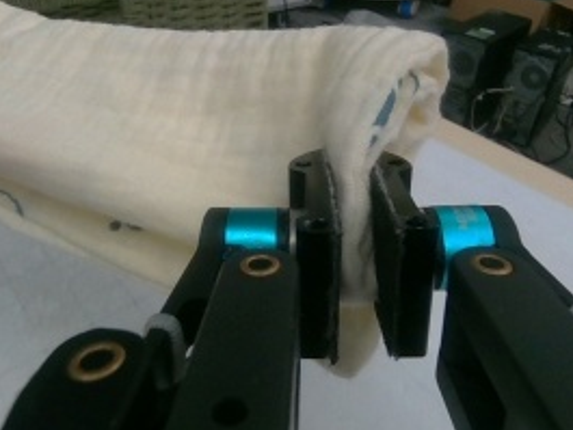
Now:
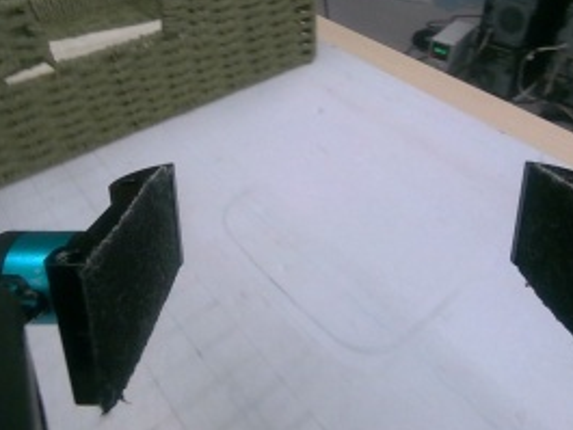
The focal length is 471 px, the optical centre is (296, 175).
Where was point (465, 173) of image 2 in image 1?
hidden
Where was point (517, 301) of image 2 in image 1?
hidden
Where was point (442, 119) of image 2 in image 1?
hidden
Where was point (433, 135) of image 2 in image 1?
hidden
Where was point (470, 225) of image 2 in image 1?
hidden
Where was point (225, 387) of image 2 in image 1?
hidden
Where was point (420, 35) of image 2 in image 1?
hidden
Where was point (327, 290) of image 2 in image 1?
hidden
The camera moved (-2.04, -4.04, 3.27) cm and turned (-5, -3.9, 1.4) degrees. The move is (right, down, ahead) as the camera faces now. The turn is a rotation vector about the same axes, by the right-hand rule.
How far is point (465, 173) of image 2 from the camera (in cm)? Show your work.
Match in image 1: hidden, so can't triangulate
Depth by eye ~ 34.2 cm
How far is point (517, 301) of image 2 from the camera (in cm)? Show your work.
Match in image 1: hidden, so can't triangulate
Depth by eye ~ 26.0 cm
